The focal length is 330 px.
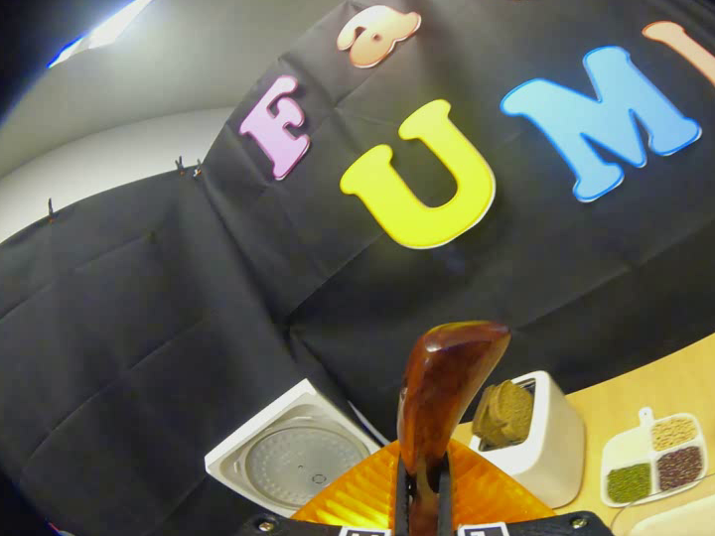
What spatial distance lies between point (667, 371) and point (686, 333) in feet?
0.520

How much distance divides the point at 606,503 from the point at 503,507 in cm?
42.6

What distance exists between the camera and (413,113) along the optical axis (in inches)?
24.52

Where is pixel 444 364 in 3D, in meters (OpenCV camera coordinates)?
(0.022, 0.029, 0.079)

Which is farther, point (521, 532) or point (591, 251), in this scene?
point (591, 251)

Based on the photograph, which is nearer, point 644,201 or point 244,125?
point 644,201

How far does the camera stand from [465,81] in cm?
53.7

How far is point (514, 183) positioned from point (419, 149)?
219mm

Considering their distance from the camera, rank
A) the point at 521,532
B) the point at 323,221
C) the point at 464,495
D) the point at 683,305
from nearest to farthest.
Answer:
the point at 521,532
the point at 464,495
the point at 683,305
the point at 323,221

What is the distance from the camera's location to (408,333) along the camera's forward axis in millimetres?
803

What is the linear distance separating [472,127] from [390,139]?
0.613 feet

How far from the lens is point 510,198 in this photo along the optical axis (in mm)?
569

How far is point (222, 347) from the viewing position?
0.962 metres

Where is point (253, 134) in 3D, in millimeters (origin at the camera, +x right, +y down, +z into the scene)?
(-341, -475, 884)

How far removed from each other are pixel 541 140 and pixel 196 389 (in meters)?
1.195

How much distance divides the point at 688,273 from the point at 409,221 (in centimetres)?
62.6

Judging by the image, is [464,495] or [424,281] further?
[424,281]

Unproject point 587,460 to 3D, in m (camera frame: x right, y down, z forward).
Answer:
(0.358, 0.349, 0.324)

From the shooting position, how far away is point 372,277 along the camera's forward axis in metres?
0.804

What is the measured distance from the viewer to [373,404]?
95.8cm

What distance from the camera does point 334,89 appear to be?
71.3 cm

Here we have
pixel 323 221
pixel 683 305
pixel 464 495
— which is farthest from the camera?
pixel 323 221

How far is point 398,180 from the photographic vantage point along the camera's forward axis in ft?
2.265
